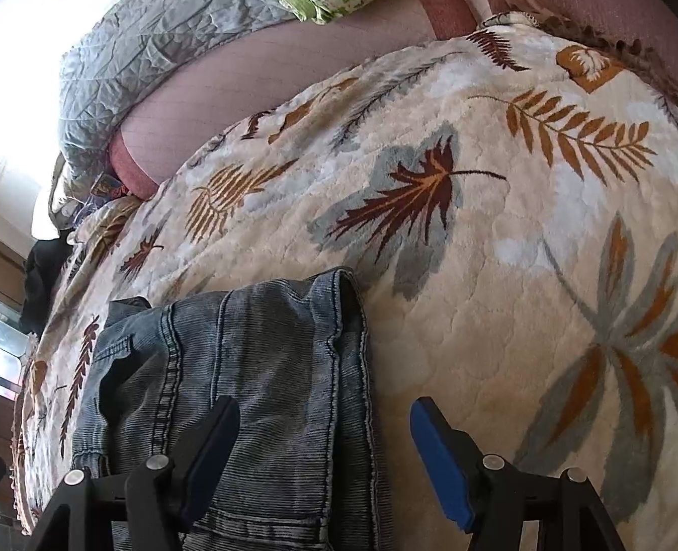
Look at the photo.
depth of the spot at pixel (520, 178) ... 17.9 cm
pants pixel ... (267, 391)
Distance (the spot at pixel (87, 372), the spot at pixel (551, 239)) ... 50.9 cm
